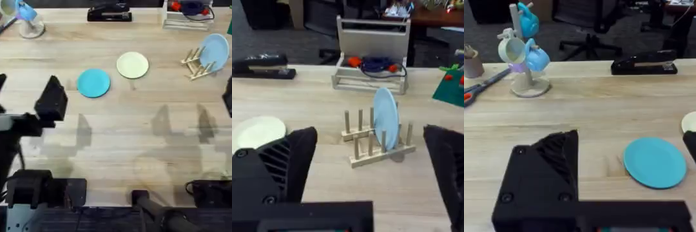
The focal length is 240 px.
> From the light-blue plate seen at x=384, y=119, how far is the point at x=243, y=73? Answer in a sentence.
The real-world distance between the light-blue plate seen at x=384, y=119 and the point at x=243, y=73 is approximately 0.459 m.
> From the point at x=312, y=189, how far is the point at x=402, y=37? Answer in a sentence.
The real-world distance between the point at x=312, y=189 and the point at x=402, y=37 is approximately 0.416 m.
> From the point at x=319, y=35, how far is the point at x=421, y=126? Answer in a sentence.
The real-world distance between the point at x=319, y=35 and the point at x=421, y=126 is approximately 2.828 m.
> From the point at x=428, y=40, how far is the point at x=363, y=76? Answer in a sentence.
The real-world distance between the point at x=428, y=40 and the point at x=363, y=76 is approximately 2.426 m.
